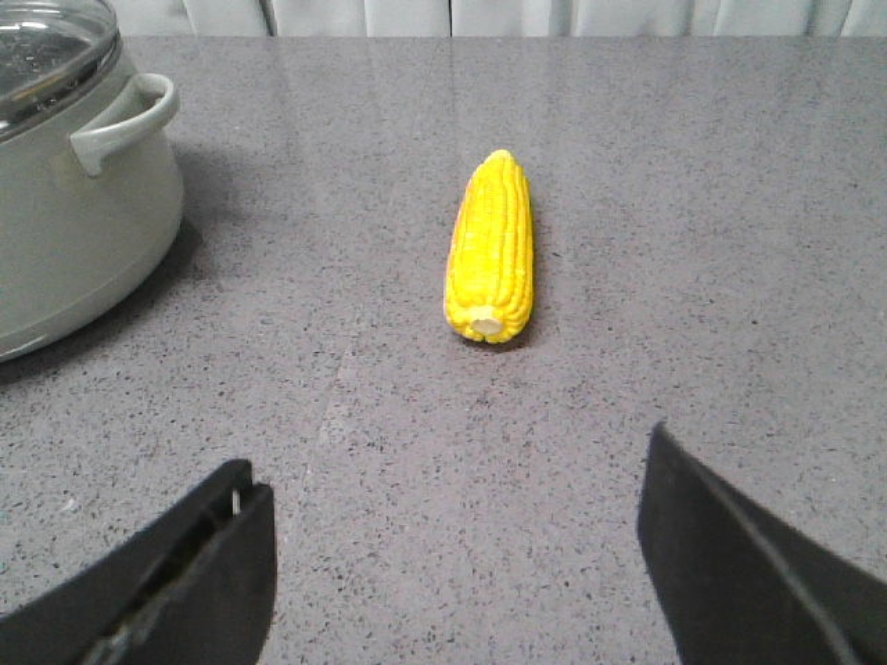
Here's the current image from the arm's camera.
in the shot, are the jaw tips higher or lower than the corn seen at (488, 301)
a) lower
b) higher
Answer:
a)
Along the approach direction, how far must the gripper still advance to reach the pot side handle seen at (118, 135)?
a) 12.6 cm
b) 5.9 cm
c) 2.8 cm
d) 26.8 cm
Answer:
d)
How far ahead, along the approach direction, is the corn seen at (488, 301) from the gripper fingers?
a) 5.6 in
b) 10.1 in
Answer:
b)
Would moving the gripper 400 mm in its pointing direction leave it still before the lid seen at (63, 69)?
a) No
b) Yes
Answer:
a)
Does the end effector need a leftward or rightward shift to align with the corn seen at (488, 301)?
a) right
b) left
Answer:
a)
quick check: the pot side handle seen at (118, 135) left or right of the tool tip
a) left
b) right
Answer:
a)
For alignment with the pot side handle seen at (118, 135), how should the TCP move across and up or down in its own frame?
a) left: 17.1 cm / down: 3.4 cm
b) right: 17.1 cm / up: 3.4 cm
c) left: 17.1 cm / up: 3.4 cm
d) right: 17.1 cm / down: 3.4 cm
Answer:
c)
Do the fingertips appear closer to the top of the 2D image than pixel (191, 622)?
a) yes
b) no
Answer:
a)
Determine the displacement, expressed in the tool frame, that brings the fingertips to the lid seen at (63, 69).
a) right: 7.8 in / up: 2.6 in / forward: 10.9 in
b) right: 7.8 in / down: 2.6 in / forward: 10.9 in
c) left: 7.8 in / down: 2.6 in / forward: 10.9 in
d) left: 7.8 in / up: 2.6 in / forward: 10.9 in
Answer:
d)
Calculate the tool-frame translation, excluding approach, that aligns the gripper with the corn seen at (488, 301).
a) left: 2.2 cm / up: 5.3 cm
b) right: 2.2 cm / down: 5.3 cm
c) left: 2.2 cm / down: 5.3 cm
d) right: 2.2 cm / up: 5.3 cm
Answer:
b)
